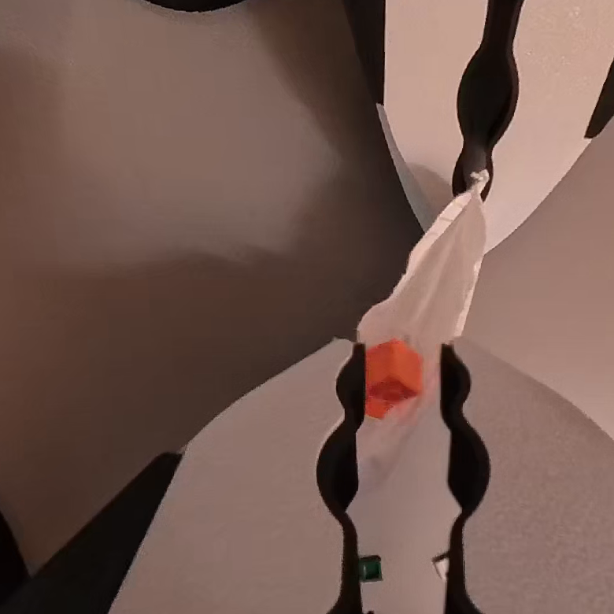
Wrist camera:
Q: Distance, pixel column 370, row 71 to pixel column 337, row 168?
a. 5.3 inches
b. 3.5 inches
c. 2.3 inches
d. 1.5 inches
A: c.
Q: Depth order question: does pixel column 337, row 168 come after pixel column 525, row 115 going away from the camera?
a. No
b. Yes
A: b.
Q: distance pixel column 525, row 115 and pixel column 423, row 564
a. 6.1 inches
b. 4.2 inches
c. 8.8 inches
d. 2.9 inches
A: a.
